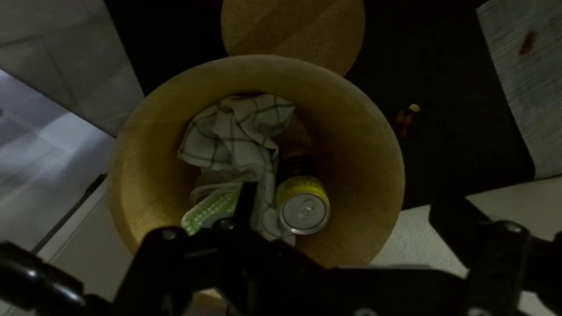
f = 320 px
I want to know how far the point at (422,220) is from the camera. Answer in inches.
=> 20.7 in.
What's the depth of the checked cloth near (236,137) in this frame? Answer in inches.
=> 14.1 in.
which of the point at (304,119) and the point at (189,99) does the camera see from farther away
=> The point at (304,119).
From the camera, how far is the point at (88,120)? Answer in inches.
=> 46.3 in.
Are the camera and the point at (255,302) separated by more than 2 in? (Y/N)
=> Y.
